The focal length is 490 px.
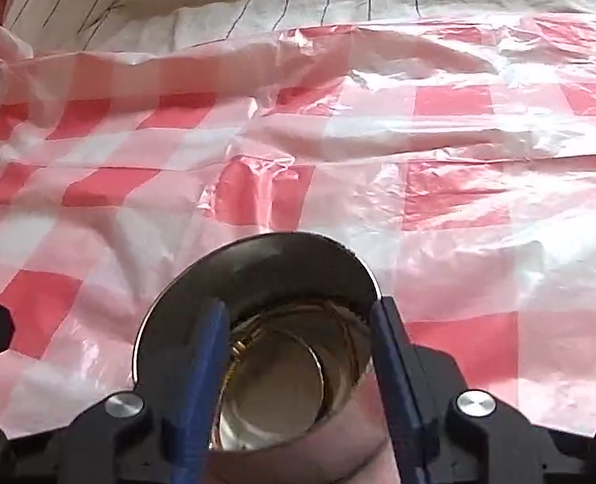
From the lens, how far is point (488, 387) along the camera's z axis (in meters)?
0.173

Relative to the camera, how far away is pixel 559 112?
0.287m

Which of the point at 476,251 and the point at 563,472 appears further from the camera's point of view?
the point at 476,251

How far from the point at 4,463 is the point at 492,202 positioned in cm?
24.0

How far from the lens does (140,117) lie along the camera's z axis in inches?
15.88

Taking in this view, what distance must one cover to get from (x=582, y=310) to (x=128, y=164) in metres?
0.301

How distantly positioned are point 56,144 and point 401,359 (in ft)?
1.324

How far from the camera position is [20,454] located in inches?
2.83

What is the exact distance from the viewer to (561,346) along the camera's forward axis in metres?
0.174

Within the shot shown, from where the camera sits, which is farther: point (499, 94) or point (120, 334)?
point (499, 94)

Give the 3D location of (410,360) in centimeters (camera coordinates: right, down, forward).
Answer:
(2.3, 2.5, 9.7)

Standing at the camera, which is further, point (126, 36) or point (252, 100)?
point (126, 36)

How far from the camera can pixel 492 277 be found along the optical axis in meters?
0.210

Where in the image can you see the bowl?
(255, 290)

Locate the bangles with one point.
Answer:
(291, 362)

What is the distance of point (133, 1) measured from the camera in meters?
0.638

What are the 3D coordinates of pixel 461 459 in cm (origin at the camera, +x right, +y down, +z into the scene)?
(2.7, 3.6, 7.2)

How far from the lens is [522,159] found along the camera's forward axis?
0.848ft

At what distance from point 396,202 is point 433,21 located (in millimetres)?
230
